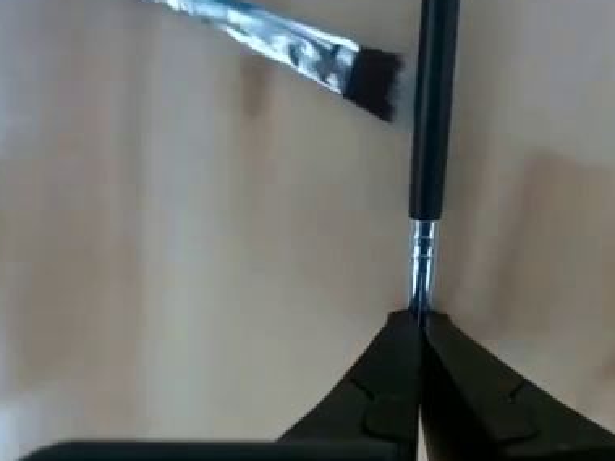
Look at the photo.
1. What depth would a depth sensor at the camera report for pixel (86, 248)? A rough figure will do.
13 cm
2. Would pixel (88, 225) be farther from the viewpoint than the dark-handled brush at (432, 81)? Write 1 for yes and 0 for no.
1
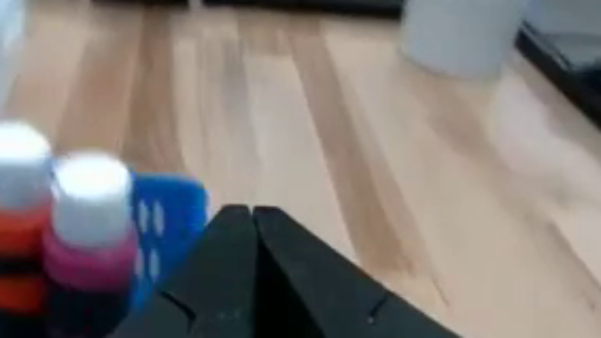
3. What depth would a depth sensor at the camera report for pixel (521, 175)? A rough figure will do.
49 cm
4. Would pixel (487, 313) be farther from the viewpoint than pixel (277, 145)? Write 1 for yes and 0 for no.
0
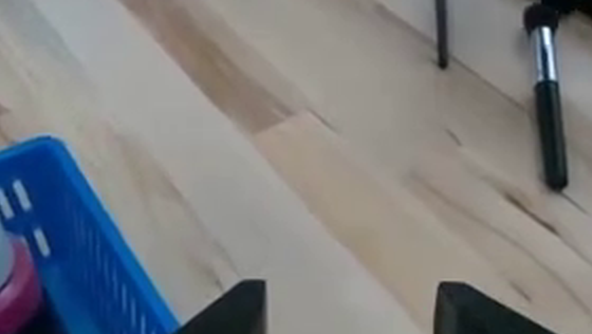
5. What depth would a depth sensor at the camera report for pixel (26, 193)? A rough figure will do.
26 cm
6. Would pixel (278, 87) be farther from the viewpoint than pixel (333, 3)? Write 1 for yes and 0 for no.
0
